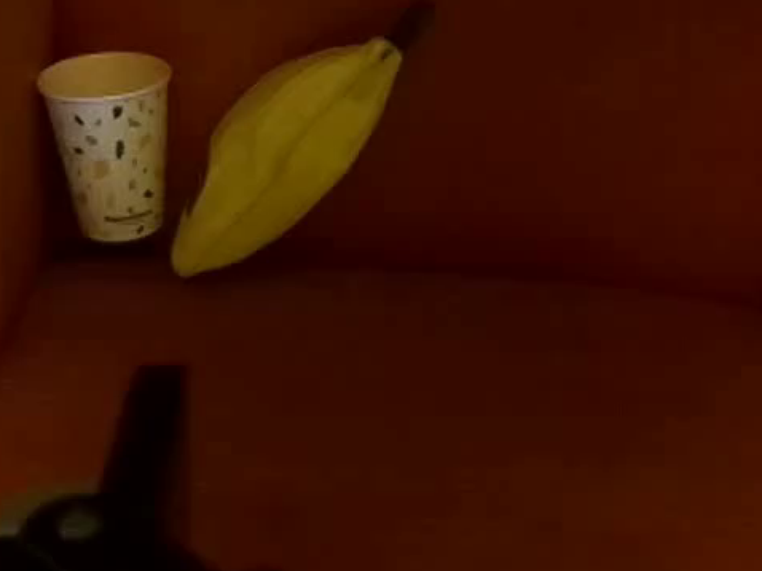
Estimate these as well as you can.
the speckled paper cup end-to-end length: 5 inches
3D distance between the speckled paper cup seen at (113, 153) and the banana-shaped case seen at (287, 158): 5 inches
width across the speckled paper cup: 3 inches
